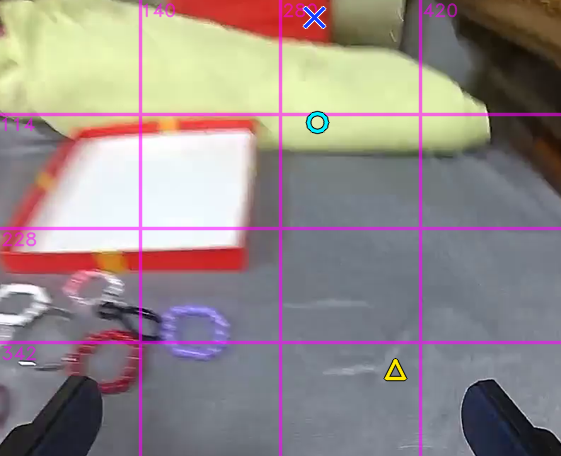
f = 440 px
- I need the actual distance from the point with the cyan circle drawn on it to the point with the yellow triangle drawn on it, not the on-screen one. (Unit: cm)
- 36.0 cm.
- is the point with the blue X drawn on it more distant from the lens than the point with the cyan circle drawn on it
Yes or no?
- Yes.
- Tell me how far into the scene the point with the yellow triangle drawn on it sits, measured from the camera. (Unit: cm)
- 32.6 cm.
